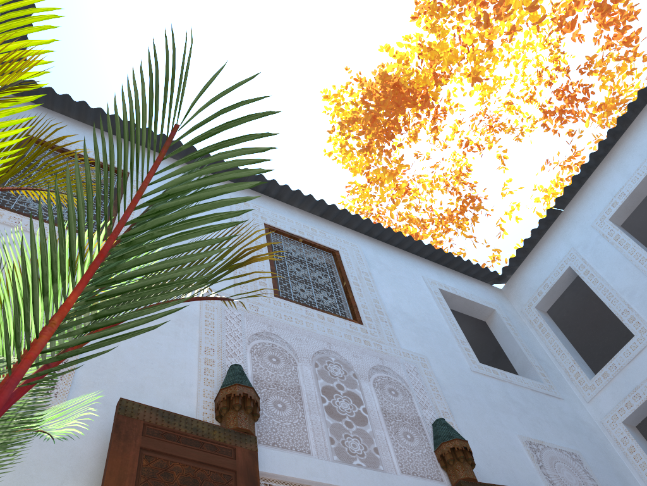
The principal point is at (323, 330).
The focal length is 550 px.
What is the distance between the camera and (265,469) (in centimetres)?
228

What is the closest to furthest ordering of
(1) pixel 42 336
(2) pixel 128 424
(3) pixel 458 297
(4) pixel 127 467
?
(1) pixel 42 336 → (4) pixel 127 467 → (2) pixel 128 424 → (3) pixel 458 297

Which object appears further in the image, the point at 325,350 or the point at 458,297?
the point at 458,297

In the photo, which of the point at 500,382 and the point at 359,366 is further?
the point at 500,382

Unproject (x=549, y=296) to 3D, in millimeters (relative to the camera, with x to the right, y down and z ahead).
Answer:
(2056, -310, 5037)

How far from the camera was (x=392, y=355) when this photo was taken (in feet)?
11.5

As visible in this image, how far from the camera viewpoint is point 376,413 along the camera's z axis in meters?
2.96

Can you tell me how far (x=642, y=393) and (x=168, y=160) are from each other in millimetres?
3864

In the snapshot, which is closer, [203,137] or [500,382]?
[203,137]

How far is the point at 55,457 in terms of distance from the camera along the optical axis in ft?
6.27

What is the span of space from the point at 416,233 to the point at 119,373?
7.46 meters

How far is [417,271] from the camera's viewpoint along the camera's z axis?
4.88 m

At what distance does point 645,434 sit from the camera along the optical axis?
7.26m

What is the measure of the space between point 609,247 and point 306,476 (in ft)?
11.5

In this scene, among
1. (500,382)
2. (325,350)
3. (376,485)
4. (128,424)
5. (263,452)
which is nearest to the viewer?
(128,424)

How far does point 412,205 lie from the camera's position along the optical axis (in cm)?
876

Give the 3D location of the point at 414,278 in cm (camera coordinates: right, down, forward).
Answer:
(78, -44, 471)

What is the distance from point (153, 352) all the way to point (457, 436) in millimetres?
1599

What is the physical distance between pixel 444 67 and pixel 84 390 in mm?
7667

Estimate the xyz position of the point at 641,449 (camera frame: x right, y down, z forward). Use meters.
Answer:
(2.19, 0.82, 3.81)

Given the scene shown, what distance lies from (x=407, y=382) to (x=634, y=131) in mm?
3145

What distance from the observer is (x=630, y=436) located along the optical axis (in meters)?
3.91

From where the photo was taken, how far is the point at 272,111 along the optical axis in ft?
3.16
